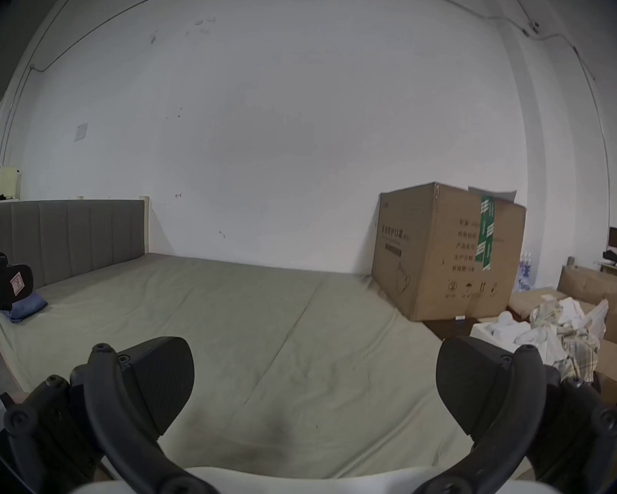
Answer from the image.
the spot at (404, 344) observed depth = 0.556 meters
depth at the spot at (341, 121) = 1.144 meters
depth to the spot at (190, 302) = 0.684 meters
the spot at (291, 302) distance from lens = 0.807 meters
the spot at (249, 62) camera range = 1.067 meters
